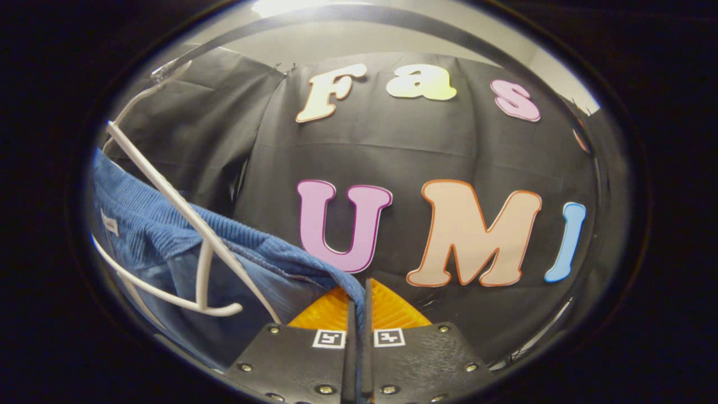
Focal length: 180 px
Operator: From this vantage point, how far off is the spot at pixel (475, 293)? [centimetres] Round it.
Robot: 35 centimetres or so.
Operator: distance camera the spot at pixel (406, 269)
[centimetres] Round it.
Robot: 41 centimetres, roughly.
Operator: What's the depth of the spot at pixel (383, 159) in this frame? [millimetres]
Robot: The camera is 452 millimetres from the spot at pixel (383, 159).
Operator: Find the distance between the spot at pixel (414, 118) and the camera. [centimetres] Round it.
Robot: About 44 centimetres from the camera.
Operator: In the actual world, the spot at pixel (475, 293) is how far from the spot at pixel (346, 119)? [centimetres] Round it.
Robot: Roughly 69 centimetres in a straight line.
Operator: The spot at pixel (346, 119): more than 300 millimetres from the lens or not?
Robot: Yep.
